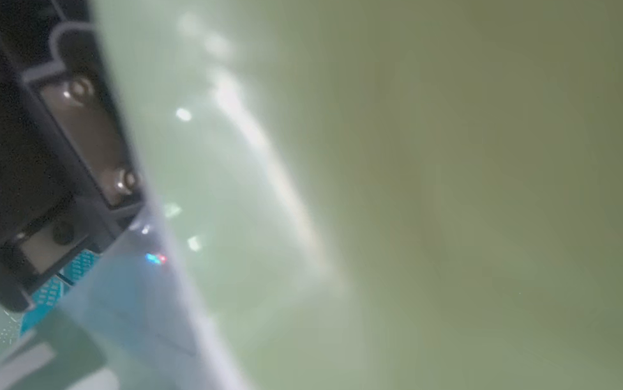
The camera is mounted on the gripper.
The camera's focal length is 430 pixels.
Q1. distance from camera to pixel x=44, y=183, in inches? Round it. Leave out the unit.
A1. 4

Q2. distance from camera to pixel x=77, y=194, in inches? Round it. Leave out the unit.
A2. 4

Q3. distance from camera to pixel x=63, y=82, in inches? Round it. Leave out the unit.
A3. 4

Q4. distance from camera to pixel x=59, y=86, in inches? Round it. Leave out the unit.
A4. 4

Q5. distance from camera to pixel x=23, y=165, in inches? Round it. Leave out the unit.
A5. 4

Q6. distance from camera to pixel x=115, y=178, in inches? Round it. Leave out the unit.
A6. 4

